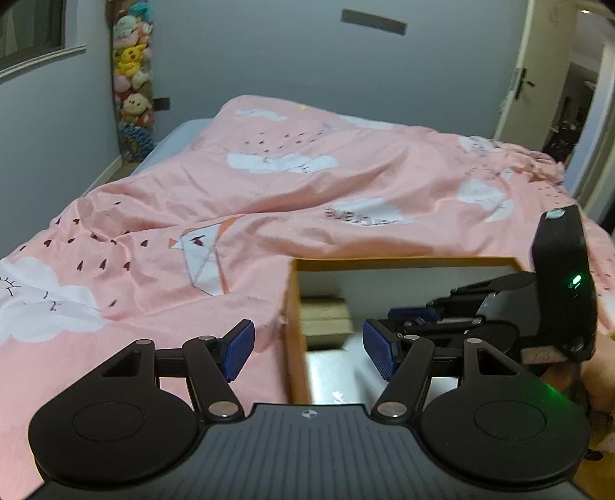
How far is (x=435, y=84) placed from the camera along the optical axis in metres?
1.55

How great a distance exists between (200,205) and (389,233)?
0.29m

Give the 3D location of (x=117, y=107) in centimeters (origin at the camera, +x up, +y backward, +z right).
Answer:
(94.0, -132.0, -119.6)

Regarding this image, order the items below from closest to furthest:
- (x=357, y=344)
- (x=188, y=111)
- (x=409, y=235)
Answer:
(x=357, y=344) → (x=409, y=235) → (x=188, y=111)

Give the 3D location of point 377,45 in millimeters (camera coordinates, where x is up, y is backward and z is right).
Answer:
(1322, -1403, 434)

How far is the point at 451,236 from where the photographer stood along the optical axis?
0.44m

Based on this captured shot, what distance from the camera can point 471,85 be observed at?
59.10 inches

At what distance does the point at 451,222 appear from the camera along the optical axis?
1.543 ft

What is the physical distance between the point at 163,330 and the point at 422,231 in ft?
1.29

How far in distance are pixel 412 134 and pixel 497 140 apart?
1239 mm

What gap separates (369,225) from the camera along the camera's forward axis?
1.581ft

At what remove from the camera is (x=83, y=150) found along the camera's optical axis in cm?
113.6

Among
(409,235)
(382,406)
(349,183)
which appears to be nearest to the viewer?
(382,406)

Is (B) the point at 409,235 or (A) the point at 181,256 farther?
(B) the point at 409,235

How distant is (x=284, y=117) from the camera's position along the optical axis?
0.83 m

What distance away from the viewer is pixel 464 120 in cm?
169.6

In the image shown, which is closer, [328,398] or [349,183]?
[328,398]

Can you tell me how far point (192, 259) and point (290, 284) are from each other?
6.04 inches

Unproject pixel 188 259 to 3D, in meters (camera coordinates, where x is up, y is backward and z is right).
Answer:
(-0.003, -0.332, -0.147)

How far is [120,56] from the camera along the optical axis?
108.1cm

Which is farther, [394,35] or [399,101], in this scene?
[399,101]

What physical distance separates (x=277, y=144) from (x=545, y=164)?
1.18 meters

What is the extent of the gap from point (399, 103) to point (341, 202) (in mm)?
1592
